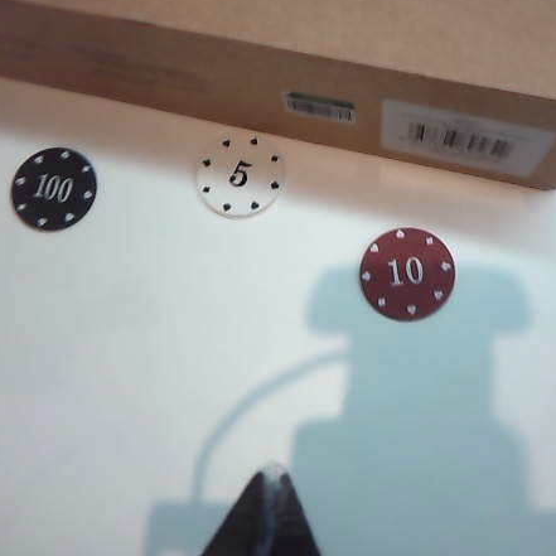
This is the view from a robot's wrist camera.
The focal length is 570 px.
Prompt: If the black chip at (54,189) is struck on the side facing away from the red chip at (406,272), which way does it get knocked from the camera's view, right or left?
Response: right

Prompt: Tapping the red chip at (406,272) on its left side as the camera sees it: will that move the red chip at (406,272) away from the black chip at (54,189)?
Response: yes

